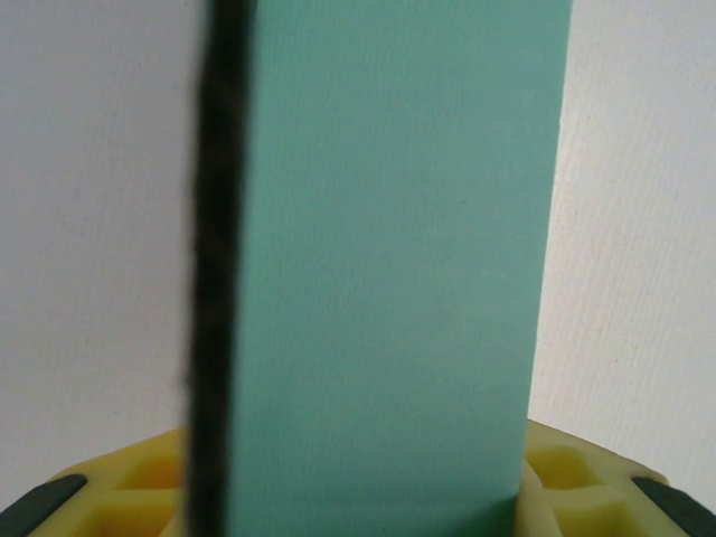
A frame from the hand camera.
Is it the surface at 684,220 or the box at 392,257 that's farther from the camera? The surface at 684,220.
Distance, the surface at 113,84 to the box at 392,257, in centimetres? No need to be exact. 13 centimetres.
What distance is the surface at 477,305 from the camera at, in centimetres? No need to be exact. 6 centimetres.
depth of the surface at 685,94
Give it in centimetres. No need to be exact. 18 centimetres.
What's nearer the camera in this picture, the surface at 134,20 or the surface at 177,497? The surface at 177,497.
Is it the case that the surface at 113,84 is closer to the camera than the surface at 657,341? Yes or no? Yes.
Between the surface at 477,305 and the surface at 657,341, what's the distance, in centimetres? No need to be exact. 17 centimetres.
